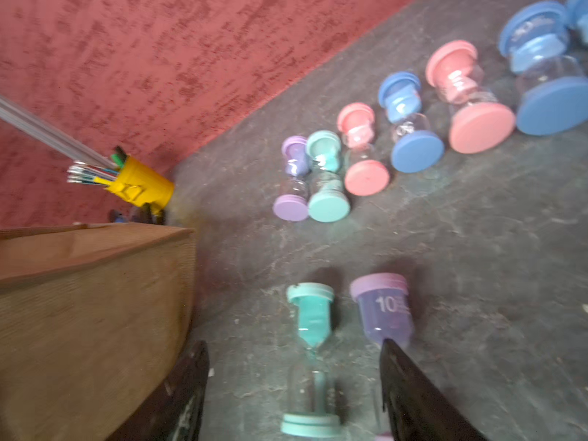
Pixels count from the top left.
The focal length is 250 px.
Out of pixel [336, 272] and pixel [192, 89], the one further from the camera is pixel [192, 89].
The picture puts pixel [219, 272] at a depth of 36.4 cm.
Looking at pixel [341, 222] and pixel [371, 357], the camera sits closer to pixel [371, 357].
